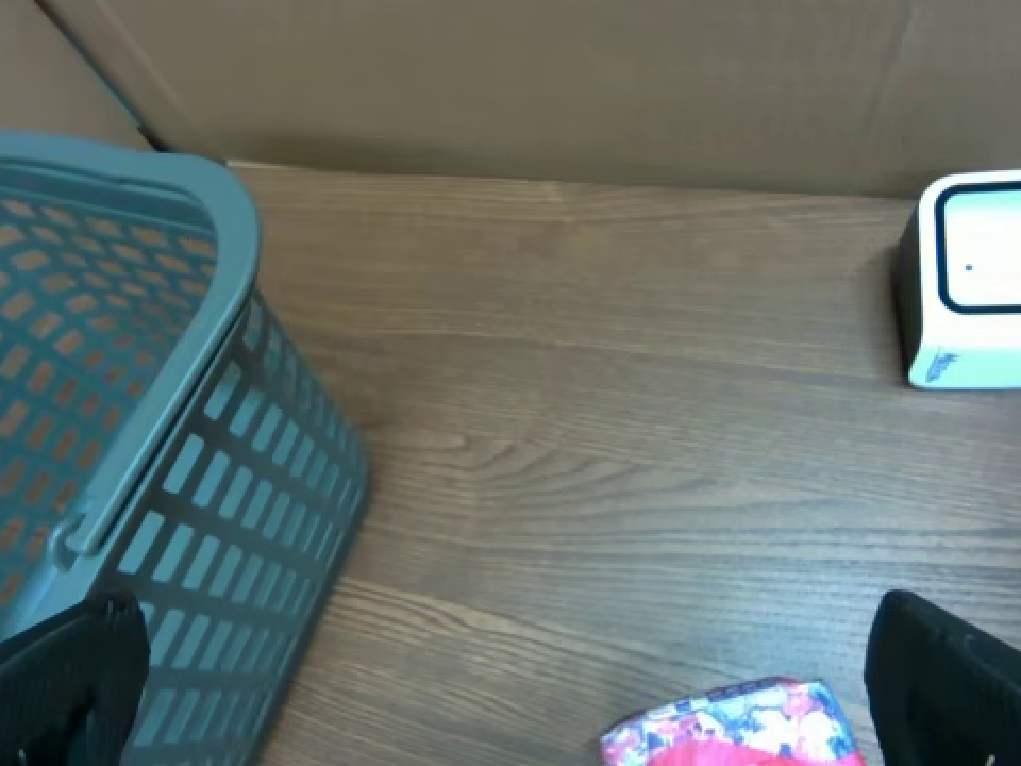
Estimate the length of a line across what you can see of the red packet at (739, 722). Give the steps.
Physical size ≈ 11.7 cm
Endpoints: (622, 722), (847, 722)
Size in pixels = 847 - 622 = 225 px
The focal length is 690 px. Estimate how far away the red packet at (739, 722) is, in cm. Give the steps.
Depth = focal length × physical size / size in pixels = 690 × 11.7 / 225 = 35.9 cm
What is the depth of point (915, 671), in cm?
7.8
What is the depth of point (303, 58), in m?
0.615
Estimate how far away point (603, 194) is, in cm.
61.3
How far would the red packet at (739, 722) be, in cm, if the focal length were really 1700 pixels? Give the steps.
Depth = focal length × physical size / size in pixels = 1700 × 11.7 / 225 = 88.4 cm
